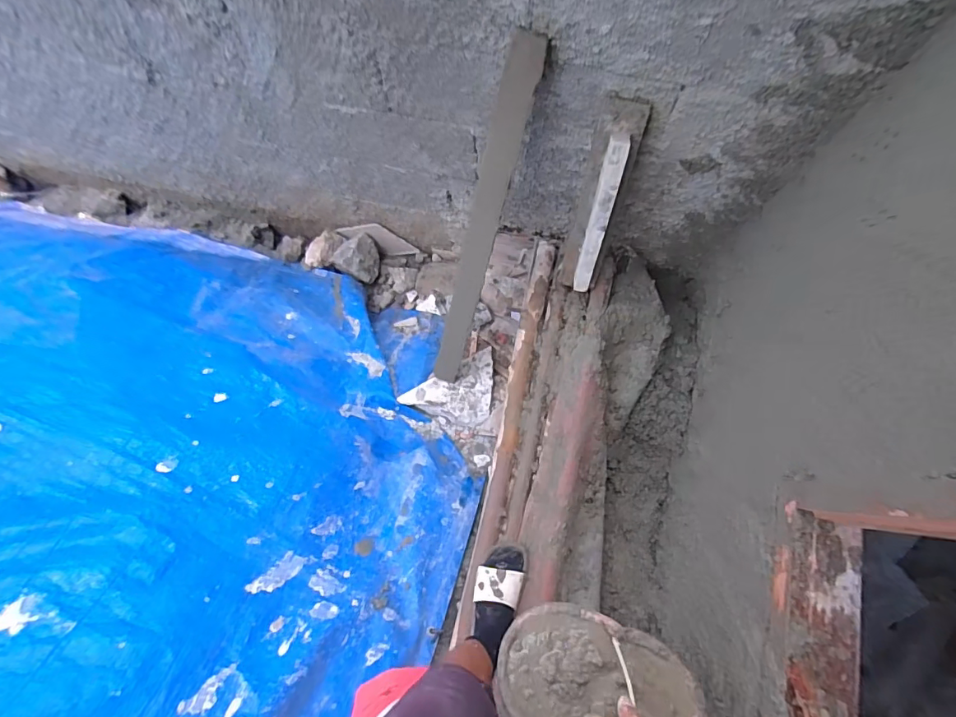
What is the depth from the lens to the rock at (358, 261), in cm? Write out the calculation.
Edge pixels: (333, 253), (378, 276)
Real size across the view ≈ 18.1 cm
Size in the image = √((378 - 333)² + (276 - 253)²) = 51 px
Focal length ≈ 480 px
Distance = focal length × real size / size in the image = 480 × 18.1 / 51 = 170.4 cm
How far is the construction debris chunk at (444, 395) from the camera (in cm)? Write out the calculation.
Edge pixels: (396, 400), (491, 352)
Real size across the view ≈ 33.3 cm
Size in the image = √((491 - 396)² + (400 - 352)²) = 106 px
Distance = focal length × real size / size in the image = 480 × 33.3 / 106 = 150.8 cm
